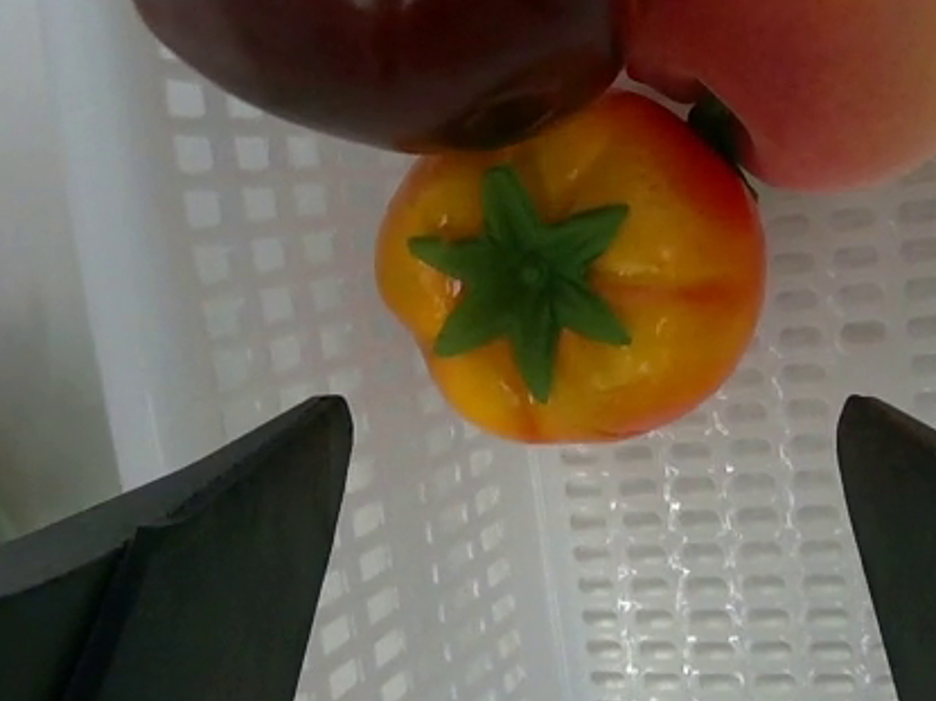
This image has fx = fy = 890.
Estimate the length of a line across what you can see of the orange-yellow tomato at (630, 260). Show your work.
True size ~ 7.3 cm
Edge pixels: (415, 336), (756, 217)
Size in pixels = sqrt((756 - 415)**2 + (336 - 217)**2) = 361 px
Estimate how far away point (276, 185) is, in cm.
18.3
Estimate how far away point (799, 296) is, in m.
0.222
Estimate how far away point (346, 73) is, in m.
0.129
